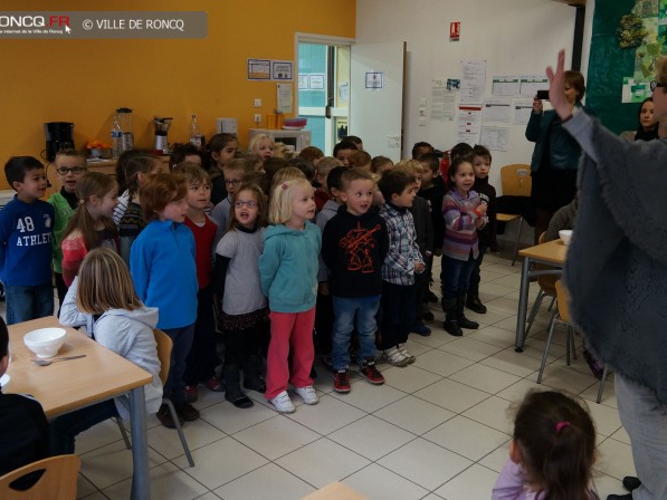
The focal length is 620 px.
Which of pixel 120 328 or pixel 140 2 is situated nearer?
pixel 120 328

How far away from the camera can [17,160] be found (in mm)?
3152

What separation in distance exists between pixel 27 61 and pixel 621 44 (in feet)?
17.3

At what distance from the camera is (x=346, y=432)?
298cm

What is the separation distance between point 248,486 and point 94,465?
0.70m

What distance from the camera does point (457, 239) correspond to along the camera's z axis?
164 inches

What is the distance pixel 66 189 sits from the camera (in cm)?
360

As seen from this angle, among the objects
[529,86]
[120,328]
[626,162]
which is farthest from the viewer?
[529,86]

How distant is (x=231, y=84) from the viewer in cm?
681

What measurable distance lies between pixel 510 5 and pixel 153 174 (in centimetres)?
479

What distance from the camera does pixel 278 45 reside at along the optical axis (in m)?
7.15

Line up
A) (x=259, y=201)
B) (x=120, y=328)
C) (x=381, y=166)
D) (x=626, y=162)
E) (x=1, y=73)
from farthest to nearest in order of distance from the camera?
(x=1, y=73) → (x=381, y=166) → (x=259, y=201) → (x=120, y=328) → (x=626, y=162)

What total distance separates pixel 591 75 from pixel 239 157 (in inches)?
147

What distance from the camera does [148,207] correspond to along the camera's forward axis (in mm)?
2824

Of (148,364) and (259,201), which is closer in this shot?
(148,364)

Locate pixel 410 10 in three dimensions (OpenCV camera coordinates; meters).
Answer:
(0.91, -2.84, 7.34)

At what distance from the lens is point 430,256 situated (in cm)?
408

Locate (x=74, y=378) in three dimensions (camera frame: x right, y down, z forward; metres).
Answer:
(-0.84, 0.42, 2.03)

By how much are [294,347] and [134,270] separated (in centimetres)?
92

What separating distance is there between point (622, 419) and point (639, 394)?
145 mm

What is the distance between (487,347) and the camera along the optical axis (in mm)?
4042

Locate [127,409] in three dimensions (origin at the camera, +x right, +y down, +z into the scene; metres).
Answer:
(-0.76, 0.59, 2.30)
